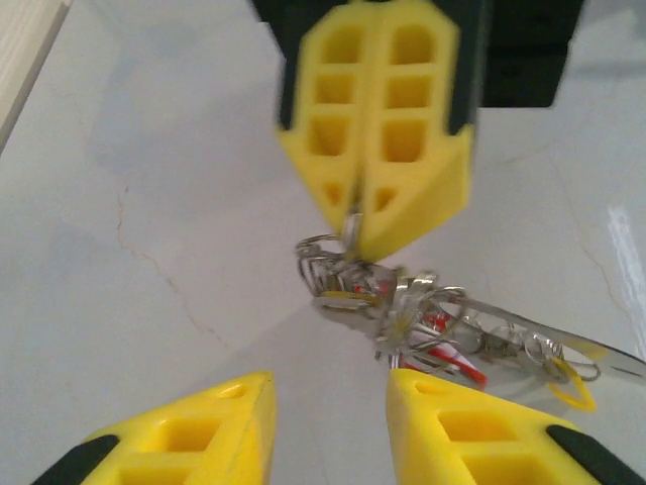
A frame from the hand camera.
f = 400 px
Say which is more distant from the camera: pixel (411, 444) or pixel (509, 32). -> Probably pixel (509, 32).
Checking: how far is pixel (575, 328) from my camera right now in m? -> I'd estimate 0.233 metres.
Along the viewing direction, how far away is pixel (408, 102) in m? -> Maybe 0.100 metres.
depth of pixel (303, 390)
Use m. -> Roughly 0.266 metres from the viewpoint.
